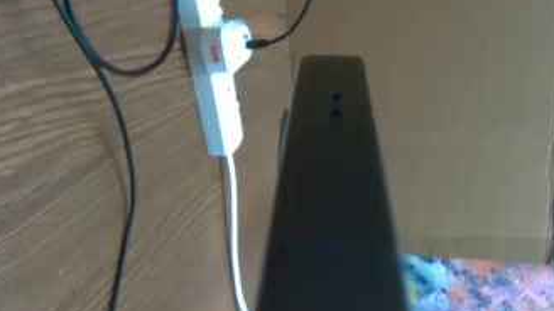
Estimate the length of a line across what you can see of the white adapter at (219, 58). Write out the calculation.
Physical size ≈ 6.7 cm
Opposite edges: (189, 65), (250, 52)
Apparent size = sqrt((250 - 189)^2 + (65 - 52)^2) = 62 px
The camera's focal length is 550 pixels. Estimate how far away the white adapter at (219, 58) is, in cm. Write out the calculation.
Distance = focal length * physical size / apparent size = 550 * 6.7 / 62 = 59.4 cm
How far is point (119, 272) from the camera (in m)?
0.48
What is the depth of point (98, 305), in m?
0.46
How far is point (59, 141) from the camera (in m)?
0.41
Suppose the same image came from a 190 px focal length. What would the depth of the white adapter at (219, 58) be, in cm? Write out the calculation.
Distance = focal length * physical size / apparent size = 190 * 6.7 / 62 = 20.5 cm
